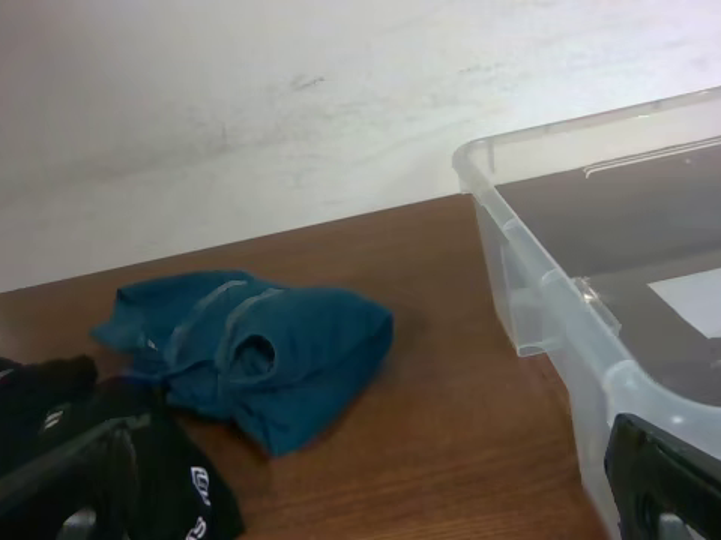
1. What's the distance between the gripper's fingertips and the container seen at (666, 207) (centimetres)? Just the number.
37.8
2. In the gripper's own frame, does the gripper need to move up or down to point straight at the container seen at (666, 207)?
down
